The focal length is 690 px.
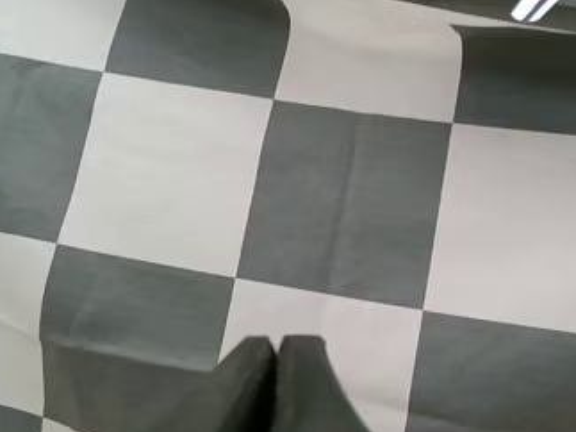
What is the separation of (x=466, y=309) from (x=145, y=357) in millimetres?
263

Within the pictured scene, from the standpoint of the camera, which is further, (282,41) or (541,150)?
(282,41)

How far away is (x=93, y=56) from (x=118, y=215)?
5.81 inches

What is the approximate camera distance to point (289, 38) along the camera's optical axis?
61.0 cm

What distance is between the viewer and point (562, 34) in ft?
1.793

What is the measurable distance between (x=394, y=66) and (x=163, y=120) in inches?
8.15

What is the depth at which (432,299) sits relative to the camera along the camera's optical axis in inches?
21.19

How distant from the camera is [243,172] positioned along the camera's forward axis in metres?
0.594

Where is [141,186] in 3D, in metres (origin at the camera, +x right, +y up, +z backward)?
(-0.123, 0.026, -0.607)

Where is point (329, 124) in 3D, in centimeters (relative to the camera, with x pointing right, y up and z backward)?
(3.6, 7.9, -58.8)

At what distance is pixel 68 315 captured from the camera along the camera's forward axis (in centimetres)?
60.4

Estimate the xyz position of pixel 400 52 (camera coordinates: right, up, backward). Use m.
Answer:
(0.098, 0.142, -0.588)

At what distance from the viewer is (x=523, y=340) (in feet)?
1.689

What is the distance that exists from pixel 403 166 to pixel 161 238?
21.2 cm

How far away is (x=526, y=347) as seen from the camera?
1.685 feet

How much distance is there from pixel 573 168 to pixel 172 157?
33.5cm

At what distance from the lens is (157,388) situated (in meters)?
0.581

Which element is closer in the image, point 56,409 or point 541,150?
point 541,150

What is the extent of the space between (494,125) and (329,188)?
14.7 centimetres

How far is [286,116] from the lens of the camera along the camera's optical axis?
596mm

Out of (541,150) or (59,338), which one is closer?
(541,150)
